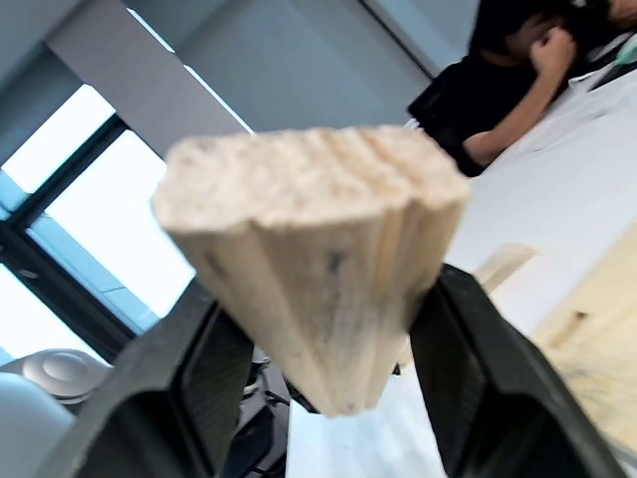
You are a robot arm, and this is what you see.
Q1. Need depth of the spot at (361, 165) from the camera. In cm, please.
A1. Around 6 centimetres.

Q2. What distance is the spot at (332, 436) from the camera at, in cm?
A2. Maybe 40 centimetres.

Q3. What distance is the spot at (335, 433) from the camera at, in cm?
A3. About 40 centimetres from the camera.

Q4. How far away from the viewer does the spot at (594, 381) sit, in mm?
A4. 185 millimetres, roughly.

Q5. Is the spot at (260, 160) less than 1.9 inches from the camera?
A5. no

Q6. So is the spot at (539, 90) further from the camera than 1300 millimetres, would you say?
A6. no

